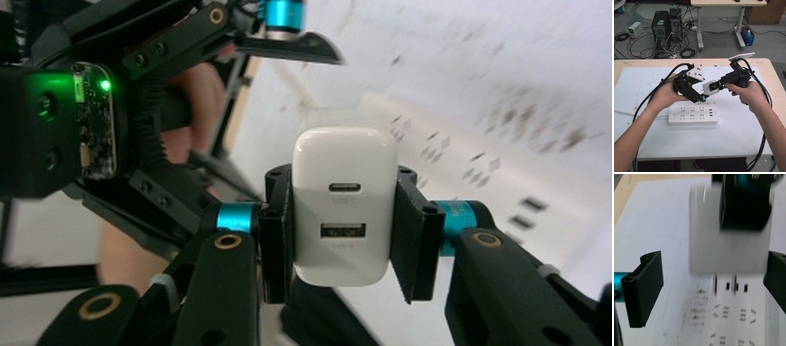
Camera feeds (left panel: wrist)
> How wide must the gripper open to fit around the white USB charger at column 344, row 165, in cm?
about 2.9cm
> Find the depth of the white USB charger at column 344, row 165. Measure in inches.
about 3.6in
